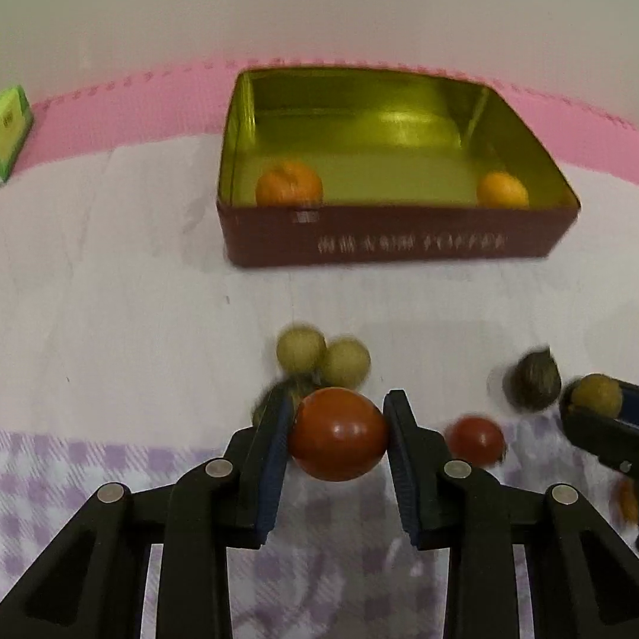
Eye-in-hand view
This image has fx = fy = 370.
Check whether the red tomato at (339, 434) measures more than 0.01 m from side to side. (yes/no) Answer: Yes
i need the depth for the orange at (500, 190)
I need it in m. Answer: 0.228 m
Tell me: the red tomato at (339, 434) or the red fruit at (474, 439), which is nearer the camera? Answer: The red tomato
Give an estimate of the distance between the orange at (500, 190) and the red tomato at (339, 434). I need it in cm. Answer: 20.6 cm
